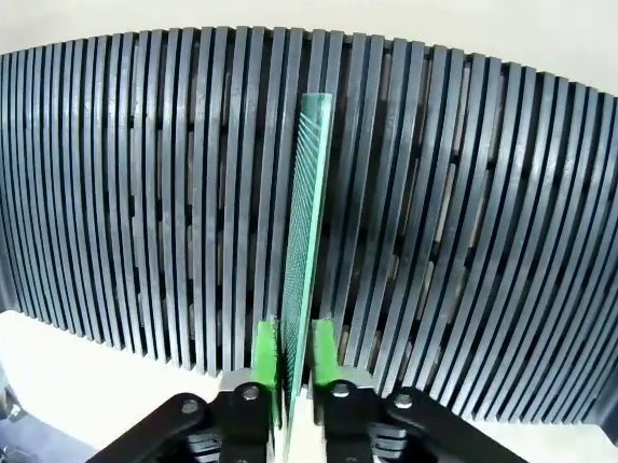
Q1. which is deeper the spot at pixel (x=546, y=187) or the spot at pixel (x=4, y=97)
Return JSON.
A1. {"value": "spot at pixel (x=4, y=97)"}

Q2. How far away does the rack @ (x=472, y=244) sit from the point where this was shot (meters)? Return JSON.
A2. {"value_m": 0.161}

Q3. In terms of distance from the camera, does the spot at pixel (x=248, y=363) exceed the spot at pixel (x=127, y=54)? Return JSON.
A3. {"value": true}

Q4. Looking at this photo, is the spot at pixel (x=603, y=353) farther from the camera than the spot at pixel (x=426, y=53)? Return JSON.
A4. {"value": true}

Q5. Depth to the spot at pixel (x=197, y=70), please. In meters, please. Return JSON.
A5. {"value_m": 0.156}

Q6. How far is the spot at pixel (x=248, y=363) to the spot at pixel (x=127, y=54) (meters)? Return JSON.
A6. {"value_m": 0.169}

